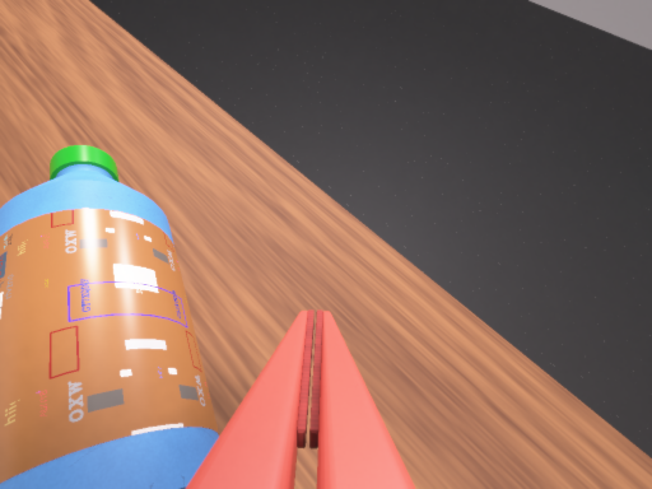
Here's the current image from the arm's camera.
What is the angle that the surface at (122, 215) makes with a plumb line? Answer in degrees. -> ~56°.
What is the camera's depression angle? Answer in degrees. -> ~48°.
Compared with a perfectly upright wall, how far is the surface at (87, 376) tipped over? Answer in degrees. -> ~84°.
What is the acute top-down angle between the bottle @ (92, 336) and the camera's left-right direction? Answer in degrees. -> ~66°.
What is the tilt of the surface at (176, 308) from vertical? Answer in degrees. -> ~28°.
